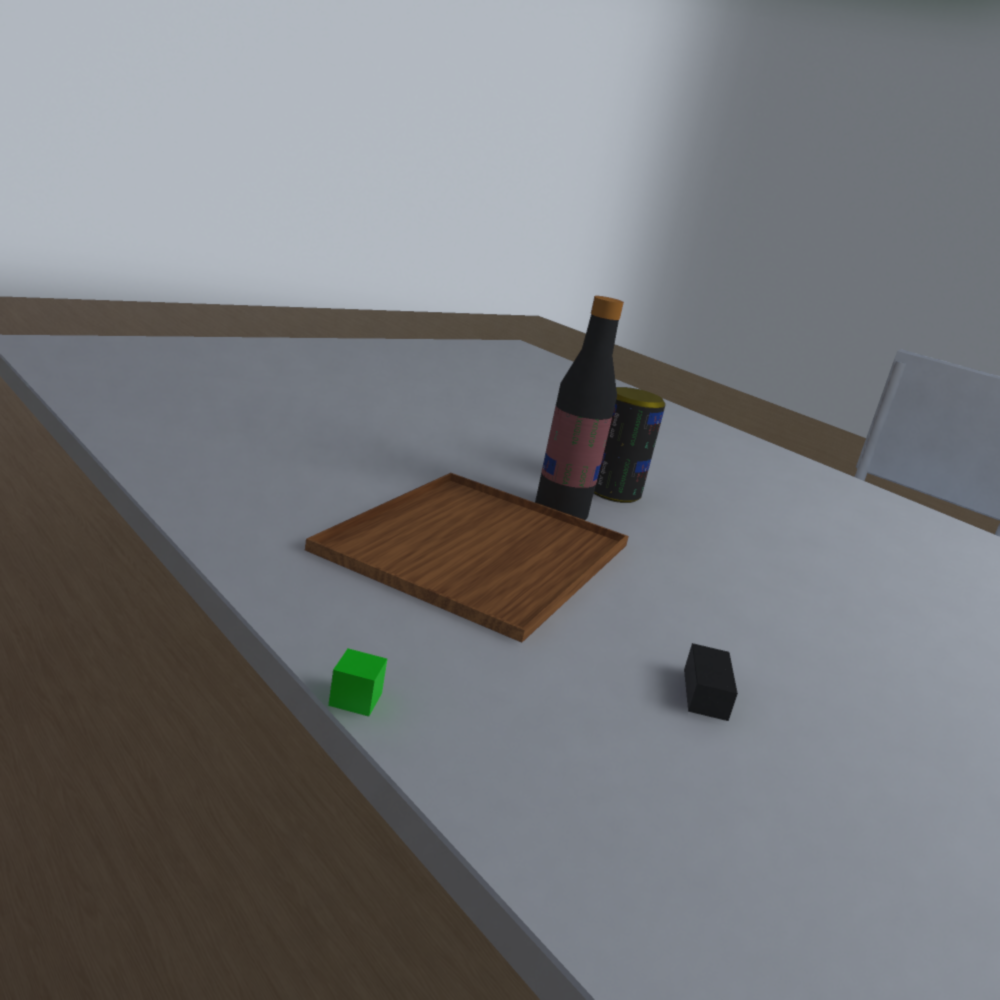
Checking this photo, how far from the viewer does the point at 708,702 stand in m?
0.622

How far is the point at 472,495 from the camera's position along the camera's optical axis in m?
0.933

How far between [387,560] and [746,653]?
31.4 cm

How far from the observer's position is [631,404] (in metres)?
0.959

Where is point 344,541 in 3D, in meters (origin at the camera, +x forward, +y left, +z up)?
(0.775, 0.138, -0.037)

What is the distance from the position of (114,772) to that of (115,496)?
948 millimetres

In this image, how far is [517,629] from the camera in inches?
26.50

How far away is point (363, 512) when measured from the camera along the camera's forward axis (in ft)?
2.690

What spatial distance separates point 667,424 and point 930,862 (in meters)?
0.916

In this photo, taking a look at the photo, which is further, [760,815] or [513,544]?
[513,544]

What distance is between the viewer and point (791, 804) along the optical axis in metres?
0.551

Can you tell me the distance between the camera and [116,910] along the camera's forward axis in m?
1.300

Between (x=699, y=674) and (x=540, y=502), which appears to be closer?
(x=699, y=674)

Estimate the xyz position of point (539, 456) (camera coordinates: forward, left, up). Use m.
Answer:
(1.108, -0.050, 0.055)

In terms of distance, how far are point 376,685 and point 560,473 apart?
40.4cm

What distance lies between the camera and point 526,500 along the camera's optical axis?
0.926 meters

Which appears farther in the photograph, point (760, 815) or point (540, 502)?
point (540, 502)

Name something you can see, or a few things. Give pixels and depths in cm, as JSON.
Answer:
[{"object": "tray", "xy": [473, 552], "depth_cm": 80.2}, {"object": "block", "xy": [710, 682], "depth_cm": 62.2}]
